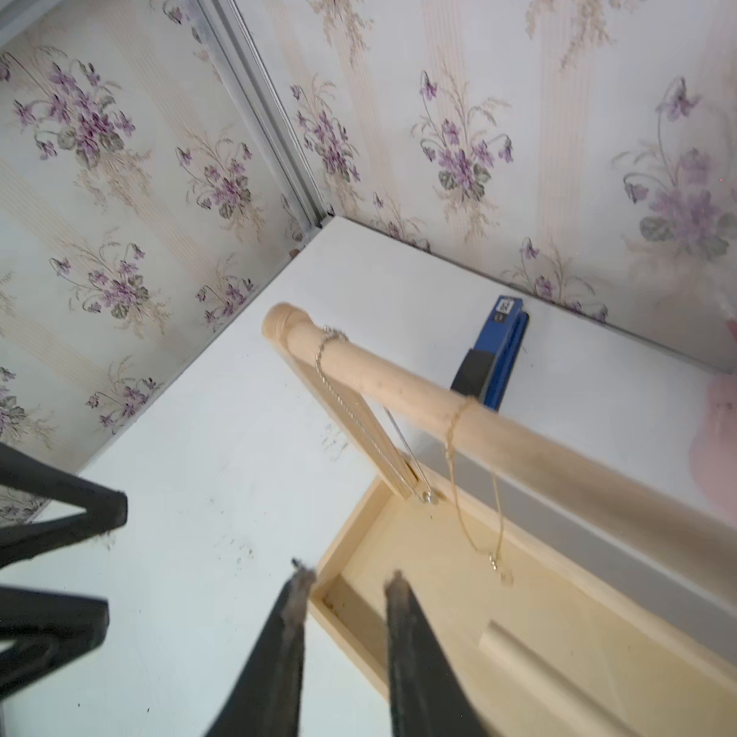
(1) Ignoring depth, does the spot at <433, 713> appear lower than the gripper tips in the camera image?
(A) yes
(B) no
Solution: A
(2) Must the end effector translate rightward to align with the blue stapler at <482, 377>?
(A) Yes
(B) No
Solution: A
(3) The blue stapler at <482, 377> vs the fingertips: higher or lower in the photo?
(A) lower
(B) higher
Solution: B
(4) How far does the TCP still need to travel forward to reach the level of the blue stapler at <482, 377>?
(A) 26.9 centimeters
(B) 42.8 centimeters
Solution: A
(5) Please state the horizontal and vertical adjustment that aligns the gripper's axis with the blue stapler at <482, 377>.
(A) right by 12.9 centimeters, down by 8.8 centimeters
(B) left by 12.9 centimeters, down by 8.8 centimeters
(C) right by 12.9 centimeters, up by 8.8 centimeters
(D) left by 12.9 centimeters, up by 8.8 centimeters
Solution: A
